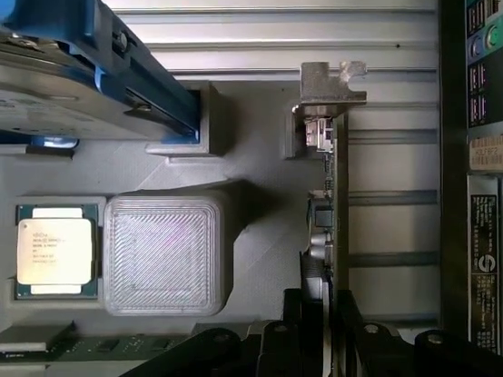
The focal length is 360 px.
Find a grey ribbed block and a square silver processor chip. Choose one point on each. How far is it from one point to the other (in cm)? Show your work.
Grey ribbed block: pixel (163, 255), depth ≈ 8.0 cm
Square silver processor chip: pixel (54, 249), depth ≈ 20.2 cm
Gap in the image plane ≈ 11.0 cm
Depth gap = 20.2 − 8.0 = 12.2 cm
Distance = √(gap in the image plane² + depth gap²) = √(11.0² + 12.2²) = 16.4 cm
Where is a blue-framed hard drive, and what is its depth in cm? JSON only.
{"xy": [82, 59], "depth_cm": 8.6}
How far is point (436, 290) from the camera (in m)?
0.228
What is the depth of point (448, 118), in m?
0.212
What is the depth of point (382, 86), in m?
0.233
